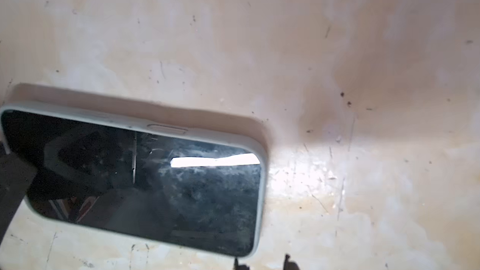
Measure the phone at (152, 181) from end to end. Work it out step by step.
Actual size ≈ 13.7 cm
Endpoints: (28, 161), (262, 200)
Apparent size = √((262 − 28)² + (200 − 161)²) = 237 px
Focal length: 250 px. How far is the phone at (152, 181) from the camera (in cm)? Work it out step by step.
Distance from the camera = focal length × actual size ÷ apparent size = 250 × 13.7 ÷ 237 = 14.5 cm
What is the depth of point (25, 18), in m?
0.127
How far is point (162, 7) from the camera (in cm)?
11.6
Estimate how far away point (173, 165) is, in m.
0.137
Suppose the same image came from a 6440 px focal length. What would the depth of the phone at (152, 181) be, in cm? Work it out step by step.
Distance from the camera = focal length × actual size ÷ apparent size = 6440 × 13.7 ÷ 237 = 372.3 cm
